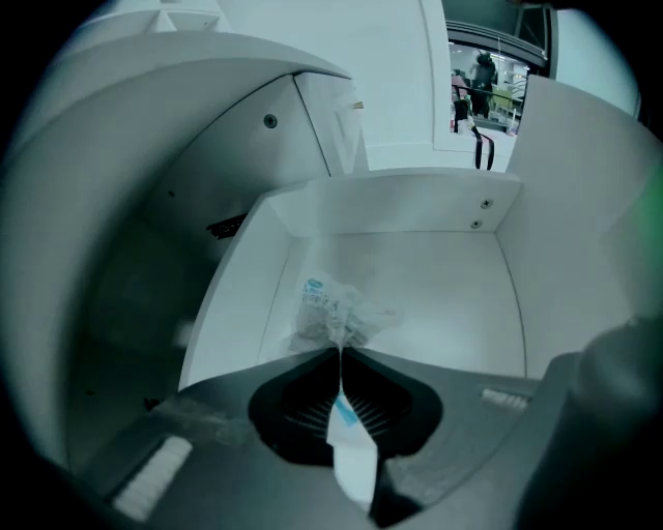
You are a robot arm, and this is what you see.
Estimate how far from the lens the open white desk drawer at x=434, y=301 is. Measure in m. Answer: 0.141 m
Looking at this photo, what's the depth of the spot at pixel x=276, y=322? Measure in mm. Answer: 183 mm
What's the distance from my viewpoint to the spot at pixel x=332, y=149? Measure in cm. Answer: 13.3 cm
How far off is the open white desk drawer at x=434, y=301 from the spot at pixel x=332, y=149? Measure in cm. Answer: 18.4 cm
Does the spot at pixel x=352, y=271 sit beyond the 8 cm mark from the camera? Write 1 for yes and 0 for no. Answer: 1
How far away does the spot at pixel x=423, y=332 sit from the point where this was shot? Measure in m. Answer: 0.134 m
